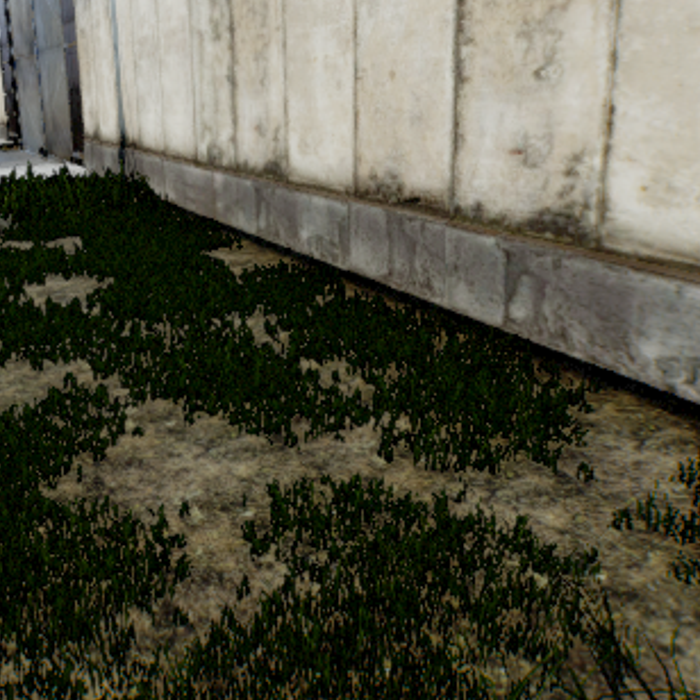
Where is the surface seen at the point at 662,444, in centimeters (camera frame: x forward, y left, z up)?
(417, -155, -44)

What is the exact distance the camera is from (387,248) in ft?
20.1

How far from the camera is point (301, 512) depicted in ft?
10.7

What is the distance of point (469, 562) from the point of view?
3111 mm

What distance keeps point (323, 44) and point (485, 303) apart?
2841 millimetres

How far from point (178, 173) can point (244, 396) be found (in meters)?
6.26

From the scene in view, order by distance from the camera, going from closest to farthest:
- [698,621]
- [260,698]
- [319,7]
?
[260,698]
[698,621]
[319,7]

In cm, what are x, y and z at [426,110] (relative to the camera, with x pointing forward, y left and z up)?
(544, -56, 182)

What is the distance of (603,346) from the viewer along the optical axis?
15.2ft

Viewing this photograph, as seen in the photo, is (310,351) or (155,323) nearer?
(310,351)

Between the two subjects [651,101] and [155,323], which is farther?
[155,323]

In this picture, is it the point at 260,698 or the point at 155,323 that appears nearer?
the point at 260,698

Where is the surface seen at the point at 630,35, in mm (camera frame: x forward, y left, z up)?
(4019, -1485, 1711)

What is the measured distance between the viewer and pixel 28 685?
237 cm

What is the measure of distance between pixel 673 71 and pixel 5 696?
405 centimetres

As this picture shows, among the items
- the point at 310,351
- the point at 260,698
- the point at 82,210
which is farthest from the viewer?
the point at 82,210

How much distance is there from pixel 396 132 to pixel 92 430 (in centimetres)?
339

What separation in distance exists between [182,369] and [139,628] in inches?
83.0

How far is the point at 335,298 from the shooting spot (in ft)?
20.1

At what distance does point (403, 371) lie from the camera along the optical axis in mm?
4967

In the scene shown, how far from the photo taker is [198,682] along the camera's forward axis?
2.50 m

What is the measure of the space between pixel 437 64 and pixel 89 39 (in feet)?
32.2

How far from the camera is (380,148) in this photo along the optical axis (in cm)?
598
